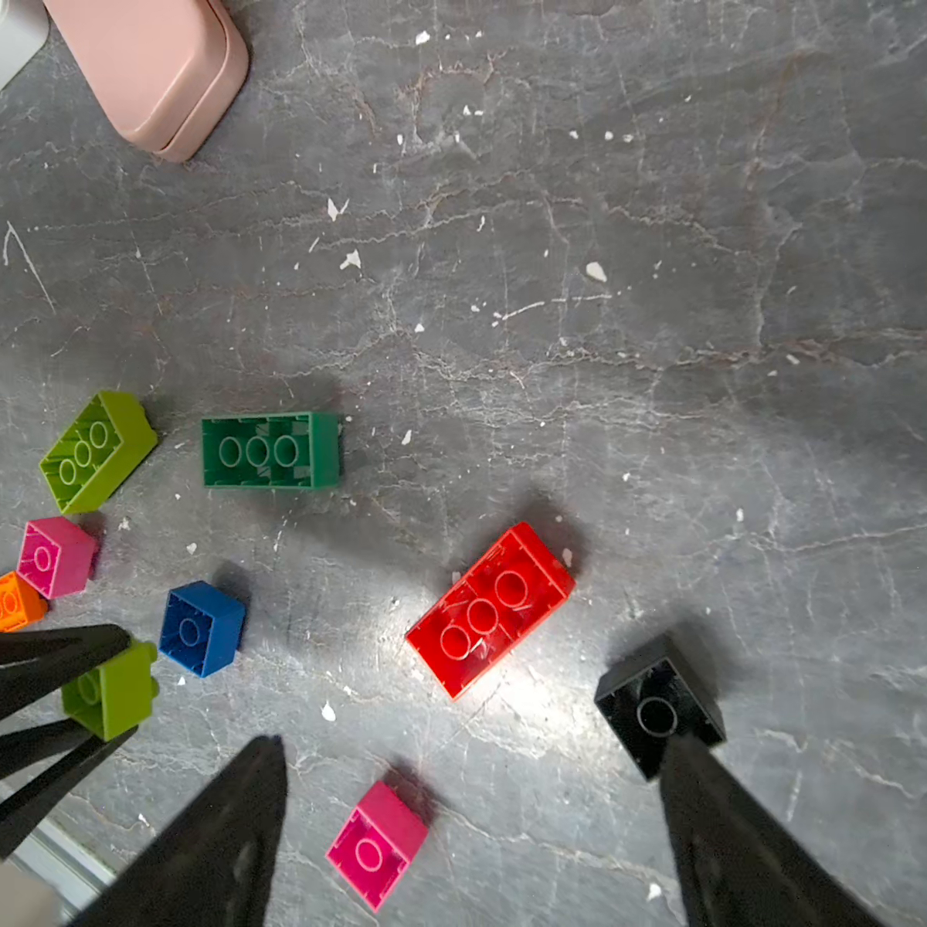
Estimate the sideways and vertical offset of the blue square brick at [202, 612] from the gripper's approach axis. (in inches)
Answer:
5.6 in left; 3.6 in down
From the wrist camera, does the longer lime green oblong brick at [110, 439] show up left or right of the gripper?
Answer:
left
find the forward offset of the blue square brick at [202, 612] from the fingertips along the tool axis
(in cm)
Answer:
14.1 cm
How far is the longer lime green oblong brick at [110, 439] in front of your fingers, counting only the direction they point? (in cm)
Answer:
18.8 cm
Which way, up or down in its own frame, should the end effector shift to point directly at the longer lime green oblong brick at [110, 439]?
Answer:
down
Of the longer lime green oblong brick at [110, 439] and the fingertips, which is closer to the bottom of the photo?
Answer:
the fingertips
